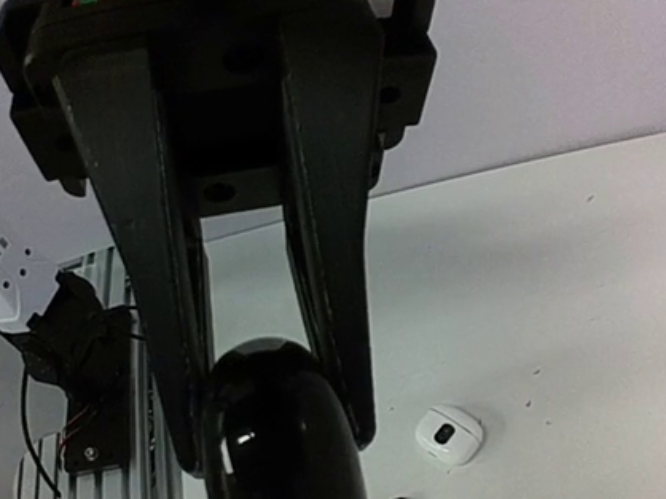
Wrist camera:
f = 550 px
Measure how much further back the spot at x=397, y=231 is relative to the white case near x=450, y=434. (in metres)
0.206 m
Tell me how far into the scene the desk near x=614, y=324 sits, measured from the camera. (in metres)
0.493 m
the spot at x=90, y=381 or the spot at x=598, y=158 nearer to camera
the spot at x=90, y=381
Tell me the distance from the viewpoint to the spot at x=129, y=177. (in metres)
0.089 m
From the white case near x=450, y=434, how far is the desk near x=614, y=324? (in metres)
0.211 m
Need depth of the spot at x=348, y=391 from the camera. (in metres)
0.089 m
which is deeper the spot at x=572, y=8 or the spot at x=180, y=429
the spot at x=572, y=8
